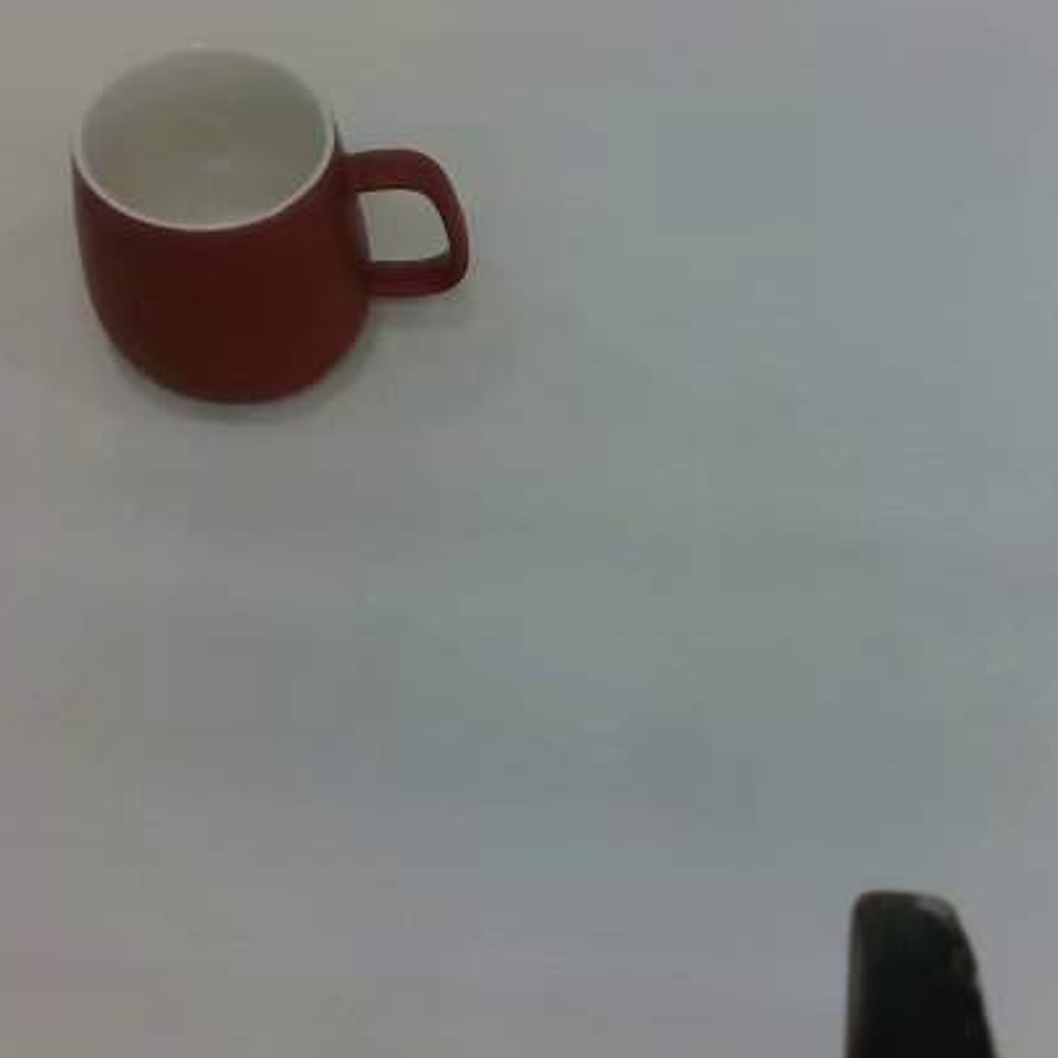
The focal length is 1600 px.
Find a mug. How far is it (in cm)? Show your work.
Position in the image: (232, 275)
Endpoints: (145, 63), (344, 354)
Span in pixels = √((344 − 145)² + (354 − 63)²) = 353 px
Physical span ≈ 11.2 cm
Distance = focal length × physical span ÷ span in pixels = 1600 × 11.2 ÷ 353 = 50.8 cm
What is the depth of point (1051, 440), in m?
0.57
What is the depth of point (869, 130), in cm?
64.4
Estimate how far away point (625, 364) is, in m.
0.57
